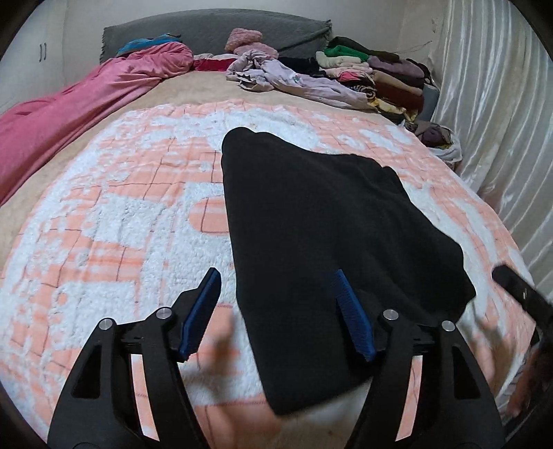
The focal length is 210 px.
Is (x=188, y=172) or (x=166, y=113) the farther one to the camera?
(x=166, y=113)

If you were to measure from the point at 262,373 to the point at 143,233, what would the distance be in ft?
0.535

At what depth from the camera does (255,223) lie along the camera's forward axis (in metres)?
0.175

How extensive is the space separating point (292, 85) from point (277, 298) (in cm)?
81.1

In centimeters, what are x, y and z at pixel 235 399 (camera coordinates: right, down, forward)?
(-2.6, 11.3, 9.7)

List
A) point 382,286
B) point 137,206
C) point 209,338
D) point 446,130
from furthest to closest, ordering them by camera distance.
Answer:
point 446,130
point 137,206
point 382,286
point 209,338

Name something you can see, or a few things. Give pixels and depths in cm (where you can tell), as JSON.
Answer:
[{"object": "headboard", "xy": [214, 31]}, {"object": "peach-and-white blanket", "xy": [121, 214], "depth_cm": 18.9}]

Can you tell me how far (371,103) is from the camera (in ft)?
4.348

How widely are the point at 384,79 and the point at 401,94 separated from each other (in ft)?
0.647

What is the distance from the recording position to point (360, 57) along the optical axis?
1.232m

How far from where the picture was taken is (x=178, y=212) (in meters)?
0.205

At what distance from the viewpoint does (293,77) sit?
81.2cm

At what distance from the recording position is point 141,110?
473 mm

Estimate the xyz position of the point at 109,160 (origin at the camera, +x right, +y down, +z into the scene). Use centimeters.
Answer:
(-28.0, -9.9, 26.6)

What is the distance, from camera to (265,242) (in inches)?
6.44

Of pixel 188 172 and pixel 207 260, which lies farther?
pixel 188 172

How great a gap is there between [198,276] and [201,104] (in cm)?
52.8

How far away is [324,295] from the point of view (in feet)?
0.449
